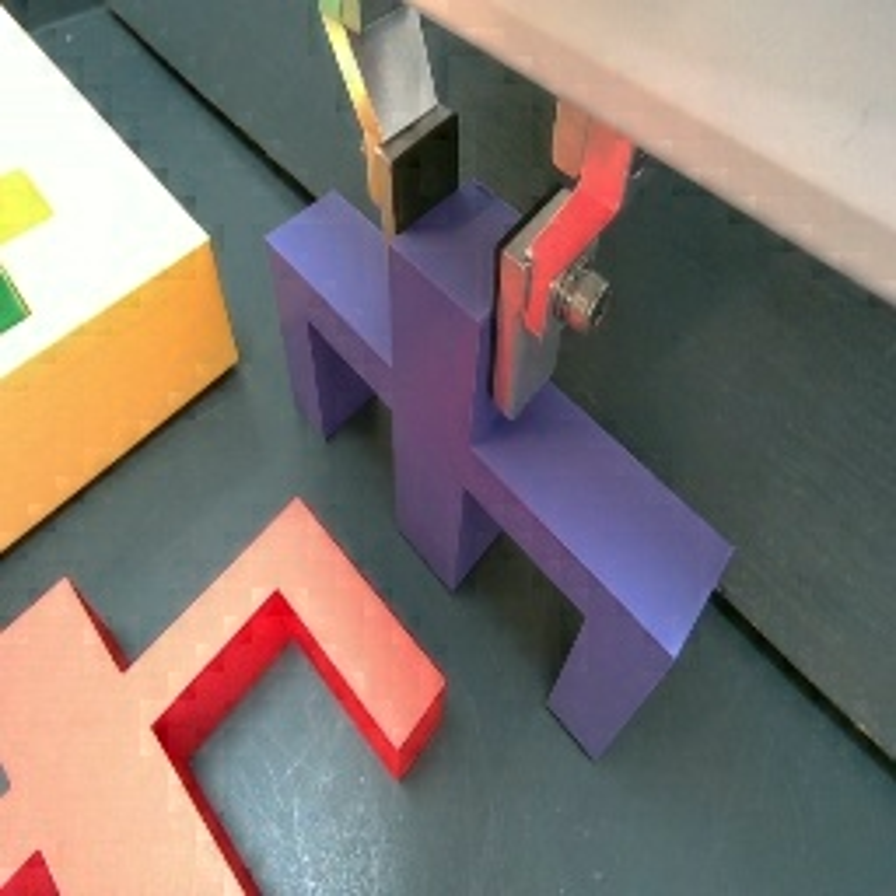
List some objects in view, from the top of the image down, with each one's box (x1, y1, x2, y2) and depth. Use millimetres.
yellow and white box: [0, 10, 238, 553], 187 mm
red plastic block: [0, 500, 444, 896], 142 mm

